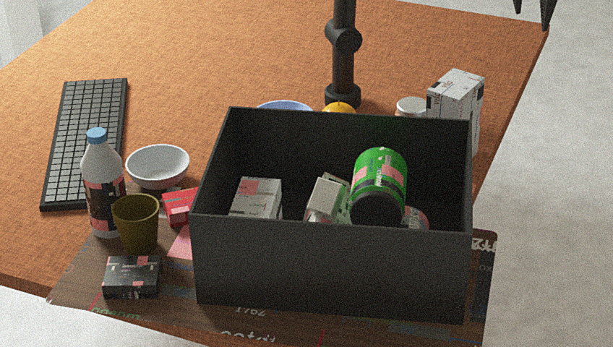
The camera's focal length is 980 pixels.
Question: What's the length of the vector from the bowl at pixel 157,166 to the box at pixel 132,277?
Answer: 1.1 ft

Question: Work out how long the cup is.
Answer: 0.3 ft

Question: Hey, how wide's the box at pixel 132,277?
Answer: 0.3 ft

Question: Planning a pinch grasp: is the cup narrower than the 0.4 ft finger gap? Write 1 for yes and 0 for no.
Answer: 1

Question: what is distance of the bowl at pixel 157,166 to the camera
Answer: 5.8 ft

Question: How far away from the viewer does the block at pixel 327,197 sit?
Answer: 5.0 ft

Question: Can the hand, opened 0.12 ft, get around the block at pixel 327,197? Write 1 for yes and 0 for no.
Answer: 0

